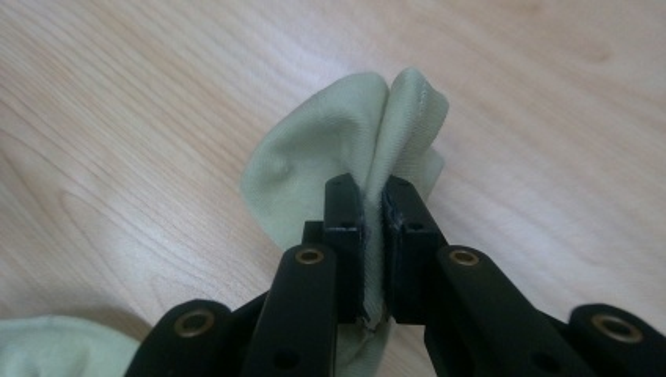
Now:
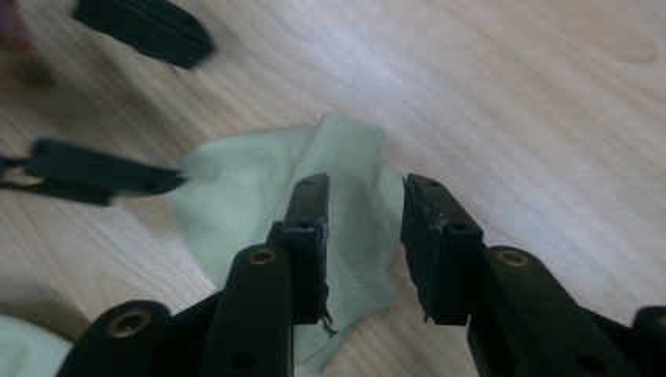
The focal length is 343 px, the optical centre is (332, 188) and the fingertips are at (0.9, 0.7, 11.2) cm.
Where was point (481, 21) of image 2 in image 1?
[468, 35]
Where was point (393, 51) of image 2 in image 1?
[399, 61]
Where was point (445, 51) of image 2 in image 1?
[442, 61]
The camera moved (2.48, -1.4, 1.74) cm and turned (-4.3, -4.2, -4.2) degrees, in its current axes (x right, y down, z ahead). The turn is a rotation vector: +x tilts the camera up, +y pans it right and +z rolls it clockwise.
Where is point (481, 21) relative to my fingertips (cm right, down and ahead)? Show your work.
Same point in image 1: (468, 35)
Lens distortion: small
Without the rotation = (468, 35) rotated by (4.3, 4.2, 4.2) degrees = (517, 9)
Shift in x = 517 - 481 = 36 px
Pixels from centre = 517 - 332 = 185 px
Depth = (focal length × move right - pixels from centre × move ahead) / shift = (343 × 2.48 - 185 × 1.74) / 36 = (850.64 - 321.9) / 36 = 528.74 / 36 = 14.7 cm
Right of the camera = (x - centre x) × depth / focal length = (481 - 332) × 14.7 / 343 = 6.4 cm
Down from the camera = (y - centre y) × depth / focal length = (21 - 188) × 14.7 / 343 = -7.2 cm
From the fingertips = (right, down, depth) - fingertips = (6.4, -7.2, 14.7) - (0.9, 0.7, 11.2) = (5.5, -7.9, 3.5) cm
Would closing now pinch that exact spot? no
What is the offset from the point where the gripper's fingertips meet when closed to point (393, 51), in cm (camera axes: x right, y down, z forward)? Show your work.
Same point in image 1: (399, 61)
Lens distortion: small
Without the rotation = (399, 61) rotated by (4.3, 4.2, 4.2) degrees = (439, 35)
Shift in x = 439 - 393 = 46 px
Pixels from centre = 439 - 332 = 107 px
Depth = (focal length × move right - pixels from centre × move ahead) / shift = (343 × 2.48 - 107 × 1.74) / 46 = (850.64 - 186.18) / 46 = 664.46 / 46 = 14.4 cm
Right of the camera = (x - centre x) × depth / focal length = (393 - 332) × 14.4 / 343 = 2.6 cm
Down from the camera = (y - centre y) × depth / focal length = (51 - 188) × 14.4 / 343 = -5.8 cm
From the fingertips = (right, down, depth) - fingertips = (2.6, -5.8, 14.4) - (0.9, 0.7, 11.2) = (1.7, -6.5, 3.2) cm
Would closing now pinch that exact spot? no
